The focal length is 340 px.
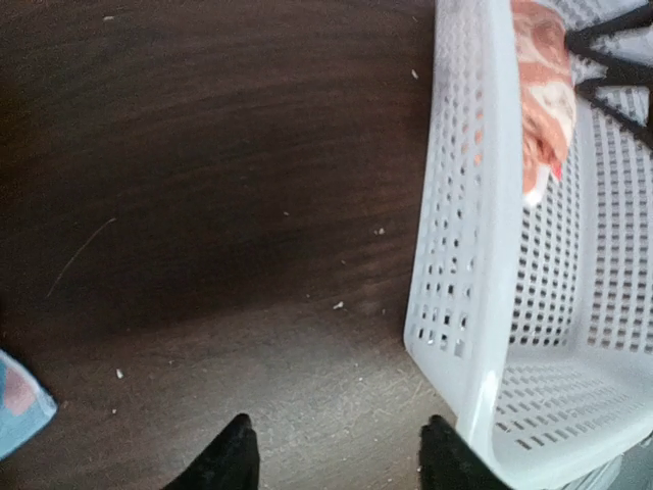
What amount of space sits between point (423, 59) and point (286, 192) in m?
0.14

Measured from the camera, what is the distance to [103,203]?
0.14 metres

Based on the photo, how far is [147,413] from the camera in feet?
0.48

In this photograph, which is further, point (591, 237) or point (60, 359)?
point (591, 237)

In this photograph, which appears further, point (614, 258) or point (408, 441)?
point (614, 258)

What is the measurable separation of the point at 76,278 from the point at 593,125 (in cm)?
42.6

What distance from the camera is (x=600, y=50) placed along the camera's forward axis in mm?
125

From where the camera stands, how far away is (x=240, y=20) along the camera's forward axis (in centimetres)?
16.8

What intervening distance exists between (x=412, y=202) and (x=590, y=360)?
22.0 centimetres

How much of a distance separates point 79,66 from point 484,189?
0.691 ft

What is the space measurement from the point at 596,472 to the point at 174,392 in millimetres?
492

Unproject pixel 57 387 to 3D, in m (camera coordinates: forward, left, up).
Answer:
(0.129, 0.144, -0.069)

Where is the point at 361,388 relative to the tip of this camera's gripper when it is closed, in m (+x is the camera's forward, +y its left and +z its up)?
(0.093, -0.014, -0.023)

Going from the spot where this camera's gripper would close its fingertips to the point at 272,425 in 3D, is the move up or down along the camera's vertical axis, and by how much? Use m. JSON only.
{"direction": "down", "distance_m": 0.039}

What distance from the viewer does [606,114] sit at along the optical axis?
0.17m

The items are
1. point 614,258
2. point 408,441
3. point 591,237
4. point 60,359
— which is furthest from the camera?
point 591,237

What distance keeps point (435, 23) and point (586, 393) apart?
293 millimetres

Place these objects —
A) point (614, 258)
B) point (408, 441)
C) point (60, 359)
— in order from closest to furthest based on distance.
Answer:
1. point (60, 359)
2. point (408, 441)
3. point (614, 258)

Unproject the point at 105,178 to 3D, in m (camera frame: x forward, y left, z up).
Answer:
(0.143, 0.115, 0.039)

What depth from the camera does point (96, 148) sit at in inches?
5.56

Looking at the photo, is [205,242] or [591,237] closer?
[205,242]

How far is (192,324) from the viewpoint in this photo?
15.7 cm

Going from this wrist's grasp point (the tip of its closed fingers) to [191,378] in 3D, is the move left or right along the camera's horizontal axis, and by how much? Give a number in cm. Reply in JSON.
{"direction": "left", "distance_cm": 7.4}

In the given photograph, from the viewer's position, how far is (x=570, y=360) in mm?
240

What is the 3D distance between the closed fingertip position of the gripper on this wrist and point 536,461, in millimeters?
89

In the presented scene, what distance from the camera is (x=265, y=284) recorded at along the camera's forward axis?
0.17m

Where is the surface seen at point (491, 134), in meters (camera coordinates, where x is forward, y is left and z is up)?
(0.095, -0.048, 0.038)
